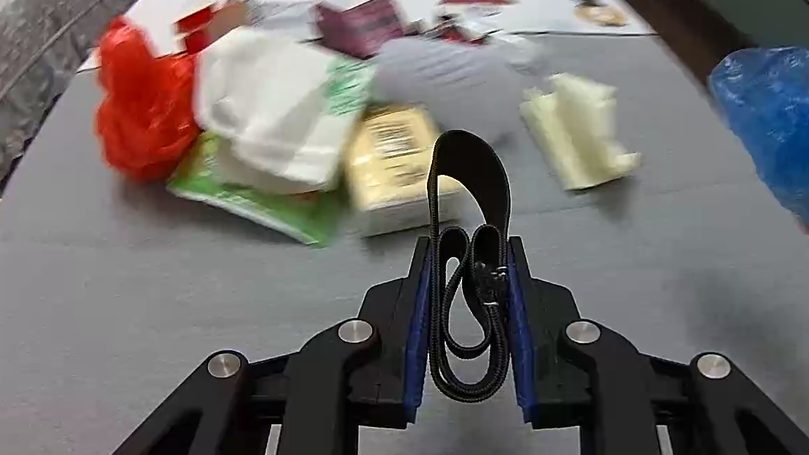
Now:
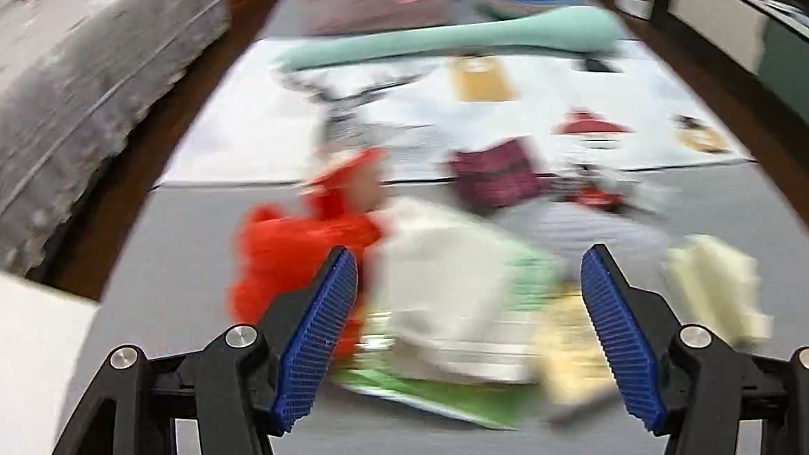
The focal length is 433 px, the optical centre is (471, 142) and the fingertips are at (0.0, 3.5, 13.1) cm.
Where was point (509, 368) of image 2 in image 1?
[315, 168]
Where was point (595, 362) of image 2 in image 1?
[410, 172]
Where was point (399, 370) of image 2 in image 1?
[219, 175]
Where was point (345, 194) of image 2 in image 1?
[205, 35]
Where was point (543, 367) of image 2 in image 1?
[355, 174]
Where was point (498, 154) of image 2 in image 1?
[366, 10]
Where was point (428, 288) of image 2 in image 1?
[239, 86]
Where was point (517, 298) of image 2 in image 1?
[331, 102]
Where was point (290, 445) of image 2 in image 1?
[126, 258]
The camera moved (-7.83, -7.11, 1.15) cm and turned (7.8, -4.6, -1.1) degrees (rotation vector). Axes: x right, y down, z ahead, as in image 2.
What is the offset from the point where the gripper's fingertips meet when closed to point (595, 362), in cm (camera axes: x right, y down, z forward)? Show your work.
Same point in image 1: (410, 172)
Lens distortion: too large to triangulate
Depth ≈ 19.6 cm
Right of the camera ≈ 6.4 cm
Down from the camera ≈ 11.4 cm
Offset = (right, down, depth) - fingertips = (6.4, 11.4, 19.6) - (0.0, 3.5, 13.1) = (6.4, 7.9, 6.5) cm
Between the fingers? no
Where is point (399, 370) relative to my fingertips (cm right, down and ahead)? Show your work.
Same point in image 1: (219, 175)
Lens distortion: too large to triangulate
Depth ≈ 19.0 cm
Right of the camera ≈ -3.5 cm
Down from the camera ≈ 11.2 cm
Offset = (right, down, depth) - fingertips = (-3.5, 11.2, 19.0) - (0.0, 3.5, 13.1) = (-3.5, 7.7, 5.9) cm
Between the fingers? no
